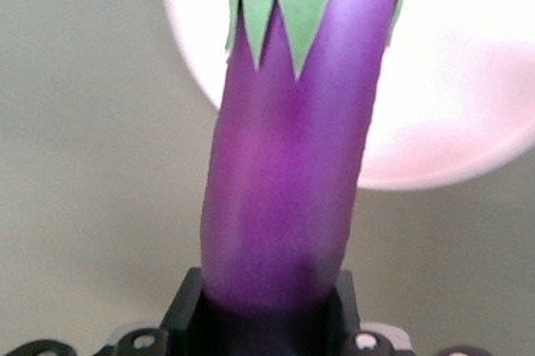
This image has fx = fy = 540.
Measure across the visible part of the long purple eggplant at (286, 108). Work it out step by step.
Actual span ≈ 3.3 cm
Edges: (224, 97), (368, 124)
Apparent span = √((368 − 224)² + (124 − 97)²) = 147 px
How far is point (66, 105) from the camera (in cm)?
29.2
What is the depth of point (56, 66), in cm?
28.7
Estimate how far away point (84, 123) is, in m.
0.293
